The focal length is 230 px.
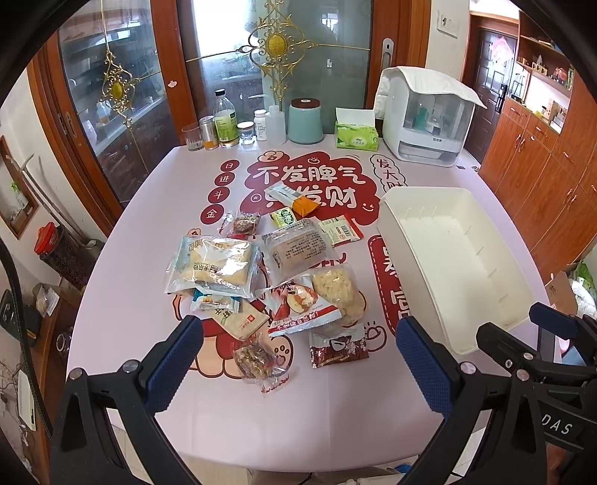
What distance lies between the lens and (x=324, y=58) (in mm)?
524

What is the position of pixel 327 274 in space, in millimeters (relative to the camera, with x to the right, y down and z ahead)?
(47, 34, 355)

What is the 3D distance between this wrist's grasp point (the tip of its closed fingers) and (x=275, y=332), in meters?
0.160

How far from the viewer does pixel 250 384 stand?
0.278 meters

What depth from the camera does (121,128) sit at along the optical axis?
0.685 m

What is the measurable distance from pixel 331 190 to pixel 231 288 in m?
0.331

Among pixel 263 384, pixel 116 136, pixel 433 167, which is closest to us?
pixel 263 384

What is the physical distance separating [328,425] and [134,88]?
1.122 m

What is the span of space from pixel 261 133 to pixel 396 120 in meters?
0.419

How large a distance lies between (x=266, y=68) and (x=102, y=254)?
714 mm

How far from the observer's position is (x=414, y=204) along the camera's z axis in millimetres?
424

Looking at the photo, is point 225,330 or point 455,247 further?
point 455,247

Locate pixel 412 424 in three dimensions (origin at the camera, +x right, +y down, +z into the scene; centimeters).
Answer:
(16.4, 24.4, 22.7)

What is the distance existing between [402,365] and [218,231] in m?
0.416

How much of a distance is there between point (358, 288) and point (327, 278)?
0.195 ft

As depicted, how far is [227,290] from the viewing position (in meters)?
0.313

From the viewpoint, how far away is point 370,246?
0.418m

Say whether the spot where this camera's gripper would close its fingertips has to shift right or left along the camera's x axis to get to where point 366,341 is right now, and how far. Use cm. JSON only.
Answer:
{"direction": "right", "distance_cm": 10.3}

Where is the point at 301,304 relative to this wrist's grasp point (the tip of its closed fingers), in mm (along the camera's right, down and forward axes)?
(6, 34, 168)

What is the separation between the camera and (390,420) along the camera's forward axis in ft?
0.774

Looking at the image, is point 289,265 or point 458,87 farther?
point 458,87

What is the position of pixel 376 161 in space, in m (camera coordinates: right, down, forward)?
(0.231, -0.265, 0.605)

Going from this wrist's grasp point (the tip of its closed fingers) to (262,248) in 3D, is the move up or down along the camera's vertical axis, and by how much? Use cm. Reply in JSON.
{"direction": "up", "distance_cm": 4.3}

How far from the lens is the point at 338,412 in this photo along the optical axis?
0.825 ft

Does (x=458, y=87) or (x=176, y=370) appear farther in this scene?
(x=458, y=87)

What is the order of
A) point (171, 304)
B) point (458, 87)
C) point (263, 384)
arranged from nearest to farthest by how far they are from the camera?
point (263, 384) < point (171, 304) < point (458, 87)

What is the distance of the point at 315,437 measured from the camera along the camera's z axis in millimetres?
230
